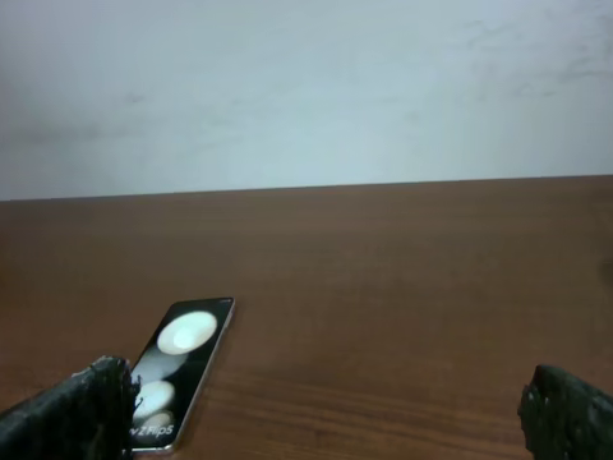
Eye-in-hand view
Along the camera's viewing axis, the phone is 14 inches out.
Laterally, the phone lies away from the gripper tips by 6 inches left.
